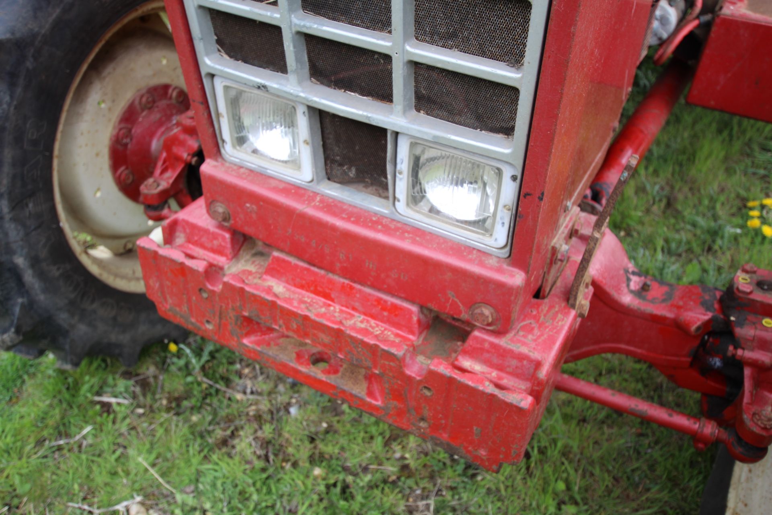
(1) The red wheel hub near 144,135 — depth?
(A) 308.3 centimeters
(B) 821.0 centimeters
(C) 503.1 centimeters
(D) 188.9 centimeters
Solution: (D)
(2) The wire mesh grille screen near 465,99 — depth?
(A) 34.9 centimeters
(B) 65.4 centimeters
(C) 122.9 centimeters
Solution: (C)
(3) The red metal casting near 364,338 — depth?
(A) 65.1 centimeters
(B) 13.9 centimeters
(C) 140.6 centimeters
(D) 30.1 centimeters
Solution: (C)
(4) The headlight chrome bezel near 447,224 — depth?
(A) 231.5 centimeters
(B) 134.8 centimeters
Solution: (B)
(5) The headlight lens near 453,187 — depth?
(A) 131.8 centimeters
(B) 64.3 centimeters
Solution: (A)
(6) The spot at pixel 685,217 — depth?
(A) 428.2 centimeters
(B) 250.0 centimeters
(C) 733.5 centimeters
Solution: (B)
